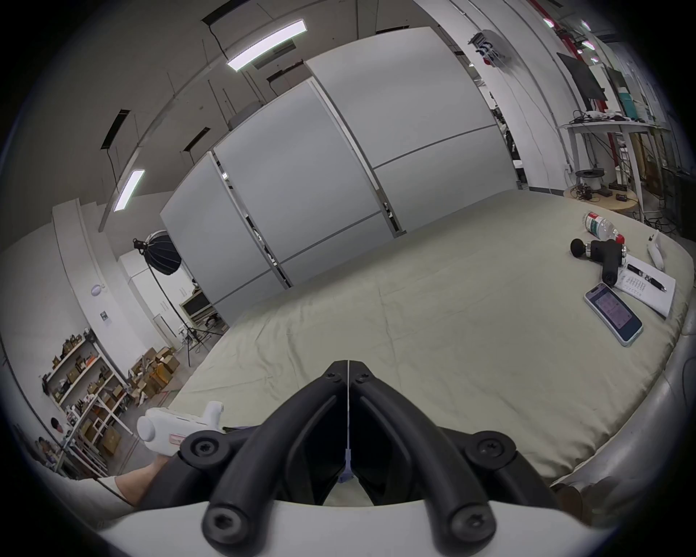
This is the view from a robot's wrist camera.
The camera is separated from pixel 372,292 by 0.71 m.
The distance between the lens and pixel 356,332 is 0.56 m.
Pixel 229,181 appears at a camera distance of 1.44 m.
The distance from the camera to pixel 302,316 is 0.82 m.
Of pixel 175,265 and pixel 171,217, the one farther from the camera is pixel 175,265.
The distance from pixel 372,292 to pixel 302,316 is 0.31 m.
Relative to the camera, pixel 326,227 sits at a depth of 1.55 m.
Pixel 229,181 and pixel 175,265 sit about 2.40 m from each other.
